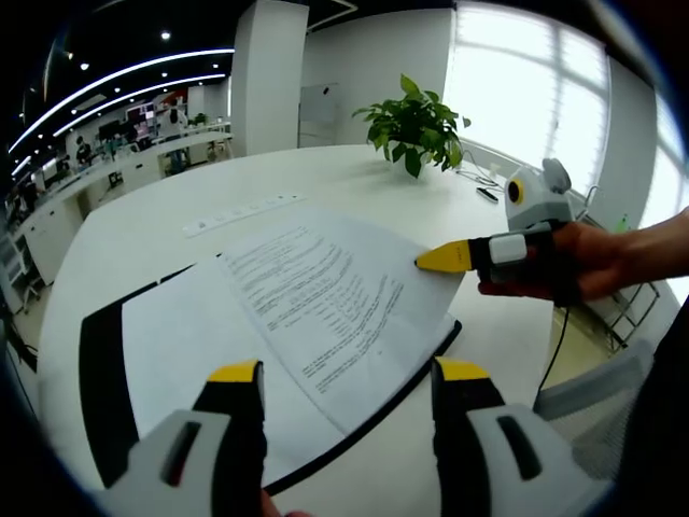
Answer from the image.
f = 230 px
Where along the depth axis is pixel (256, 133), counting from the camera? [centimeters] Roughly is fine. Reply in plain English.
Pixel (256, 133) sits 224 cm from the camera.

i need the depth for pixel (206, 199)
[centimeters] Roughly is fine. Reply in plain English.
The camera is separated from pixel (206, 199) by 49 cm.

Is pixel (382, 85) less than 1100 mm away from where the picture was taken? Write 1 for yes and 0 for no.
0

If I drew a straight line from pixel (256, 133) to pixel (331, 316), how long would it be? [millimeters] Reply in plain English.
As the crow flies, pixel (256, 133) to pixel (331, 316) is 2738 mm.

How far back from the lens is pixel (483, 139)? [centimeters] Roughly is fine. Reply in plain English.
Looking through the camera, pixel (483, 139) is about 172 cm away.

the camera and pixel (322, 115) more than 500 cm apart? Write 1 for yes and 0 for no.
0

